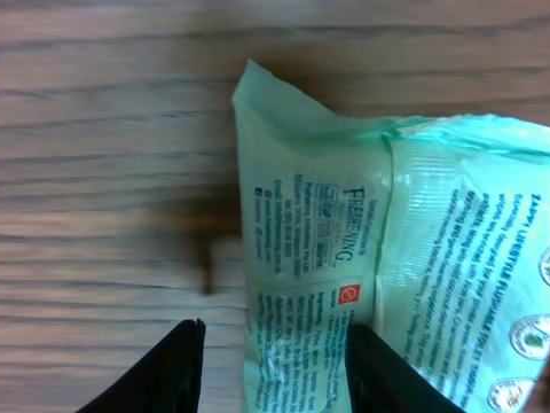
the spot at (165, 98) depth estimate - 8.9 centimeters
depth at the spot at (62, 210) - 9.7 centimeters
lens-to-spot at (105, 155) distance - 9.3 centimeters
the spot at (209, 227) z distance from camera - 10.1 centimeters
